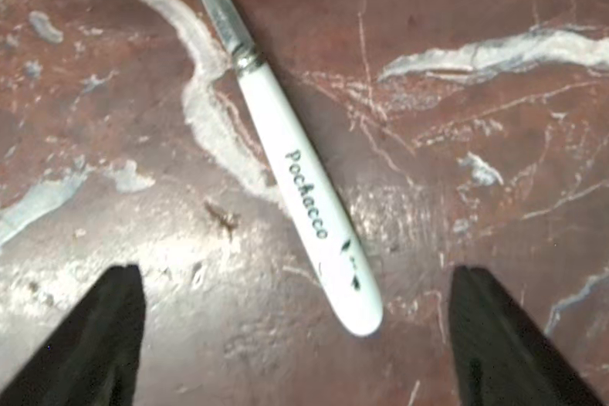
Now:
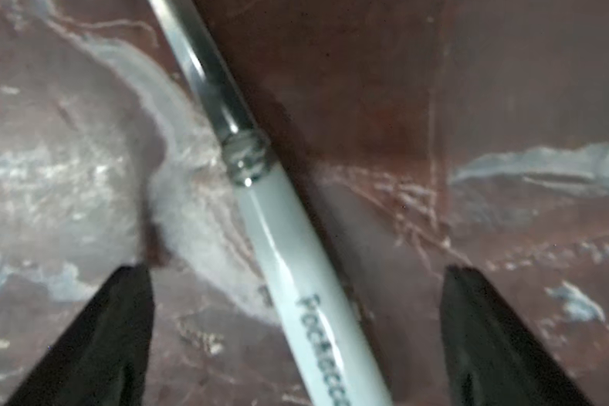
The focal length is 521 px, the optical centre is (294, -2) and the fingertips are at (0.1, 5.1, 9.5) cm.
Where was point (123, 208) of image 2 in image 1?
[168, 112]
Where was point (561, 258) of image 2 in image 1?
[463, 134]
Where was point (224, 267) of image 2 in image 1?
[236, 156]
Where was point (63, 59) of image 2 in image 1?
[130, 7]
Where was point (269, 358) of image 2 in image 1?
[272, 231]
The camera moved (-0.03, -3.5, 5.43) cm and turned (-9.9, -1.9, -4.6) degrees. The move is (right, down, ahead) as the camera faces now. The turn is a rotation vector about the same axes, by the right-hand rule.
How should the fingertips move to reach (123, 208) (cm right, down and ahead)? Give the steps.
Same point in image 1: (168, 112)
Lens distortion: small
Corrected for the turn = (168, 112) rotated by (9.9, 1.9, 4.6) degrees = (184, 10)
Parallax in y = 10 - 208 = -198 px
Pixels from centre = 10 - (-2) = 12 px
Depth = (focal length * move down - pixels from centre * move ahead) / parallax = (521 * (-3.5) - 12 * 5.43) / (-198) = (-1823.5 - 65.16) / (-198) = -1888.66 / (-198) = 9.5 cm
Right of the camera ≈ -3.1 cm
Down from the camera ≈ 3.6 cm
From the fingertips = (right, down, depth) - fingertips = (-3.1, 3.6, 9.5) - (0.1, 5.1, 9.5) = (-3.2, -1.5, 0.0) cm
Between the fingers? maybe
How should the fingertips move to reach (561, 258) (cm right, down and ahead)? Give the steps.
Same point in image 1: (463, 134)
Lens distortion: small
Corrected for the turn = (463, 134) rotated by (9.9, 1.9, 4.6) degrees = (469, 56)
Parallax in y = 56 - 258 = -202 px
Pixels from centre = 56 - (-2) = 58 px
Depth = (focal length * move down - pixels from centre * move ahead) / parallax = (521 * (-3.5) - 58 * 5.43) / (-202) = (-1823.5 - 314.94) / (-202) = -2138.44 / (-202) = 10.6 cm
Right of the camera ≈ 5.5 cm
Down from the camera ≈ 5.0 cm
From the fingertips = (right, down, depth) - fingertips = (5.5, 5.0, 10.6) - (0.1, 5.1, 9.5) = (5.4, -0.1, 1.1) cm
Between the fingers? no
